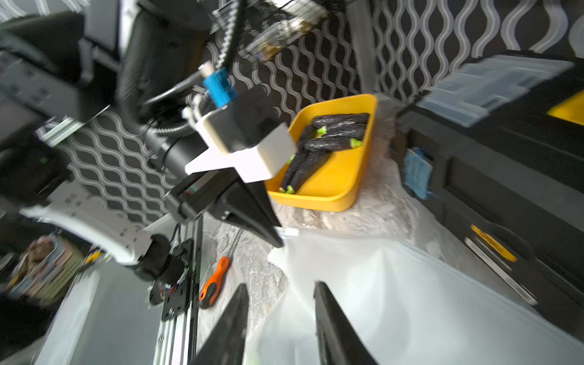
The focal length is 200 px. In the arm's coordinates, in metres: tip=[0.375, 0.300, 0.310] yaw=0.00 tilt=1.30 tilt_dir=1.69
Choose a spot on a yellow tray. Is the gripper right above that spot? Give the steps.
Yellow tray: at (344, 193)
Where the gripper would land: below the picture
Error right in the picture: about 0.034 m
Error up in the picture: about 0.247 m
Picture right, in the arm's axes = (cos(yaw), sin(yaw)) = (cos(0.00), sin(0.00)) = (1.000, 0.000)
Picture up, in the arm's axes = (-sin(yaw), cos(yaw)) = (0.000, 1.000)
Move = error right * picture right + error up * picture up = 0.034 * (1.000, 0.000) + 0.247 * (0.000, 1.000) = (0.034, 0.247) m
Target = tip + move = (0.375, 0.300) + (0.034, 0.247) = (0.409, 0.547) m
Length of the move = sqrt(0.034^2 + 0.247^2) = 0.249 m
Lined up (within 0.02 m)? 0.249 >= 0.02, so no
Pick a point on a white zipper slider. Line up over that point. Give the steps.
White zipper slider: at (289, 233)
Where the gripper would land: below the picture
Error right in the picture: about -0.025 m
Error up in the picture: about 0.080 m
Picture right, in the arm's axes = (cos(yaw), sin(yaw)) = (cos(0.00), sin(0.00)) = (1.000, 0.000)
Picture up, in the arm's axes = (-sin(yaw), cos(yaw)) = (0.000, 1.000)
Move = error right * picture right + error up * picture up = -0.025 * (1.000, 0.000) + 0.080 * (0.000, 1.000) = (-0.025, 0.080) m
Target = tip + move = (0.375, 0.300) + (-0.025, 0.080) = (0.350, 0.380) m
Length of the move = sqrt((-0.025)^2 + 0.080^2) = 0.084 m
Lined up before moving (within 0.02 m)? 0.084 >= 0.02, so no
